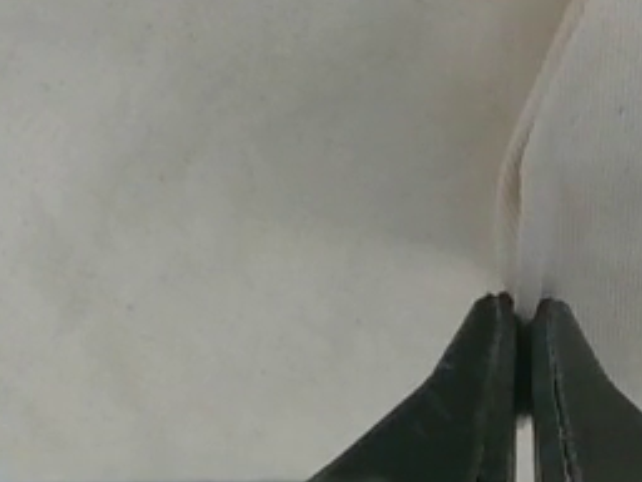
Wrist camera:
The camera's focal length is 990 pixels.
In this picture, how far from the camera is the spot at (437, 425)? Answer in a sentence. Along the camera's viewing axis, the spot at (437, 425) is 9 centimeters out.
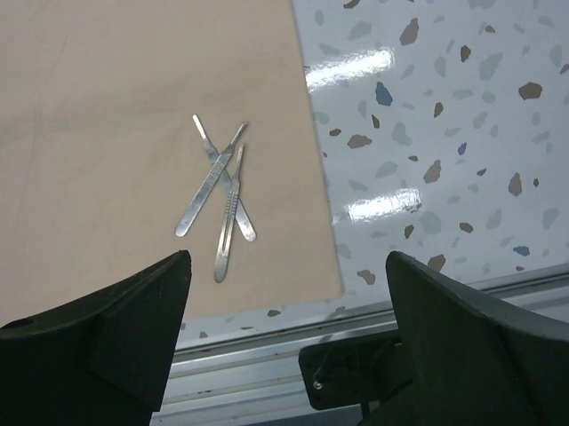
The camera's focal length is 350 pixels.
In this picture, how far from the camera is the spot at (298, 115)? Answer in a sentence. Along the camera's viewing axis, the spot at (298, 115) is 31 centimeters out.
